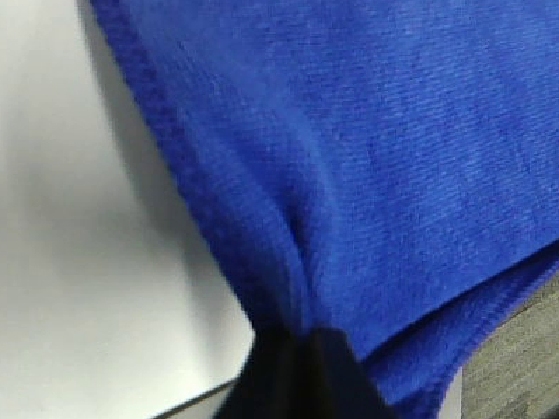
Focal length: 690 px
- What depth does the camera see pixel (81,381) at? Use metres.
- 0.141 metres
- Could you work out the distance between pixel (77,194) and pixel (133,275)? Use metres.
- 0.022 metres
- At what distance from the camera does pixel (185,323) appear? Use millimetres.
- 154 millimetres
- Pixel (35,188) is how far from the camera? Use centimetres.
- 12.6 centimetres
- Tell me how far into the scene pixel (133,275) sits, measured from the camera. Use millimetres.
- 143 millimetres
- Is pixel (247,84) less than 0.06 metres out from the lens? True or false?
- False
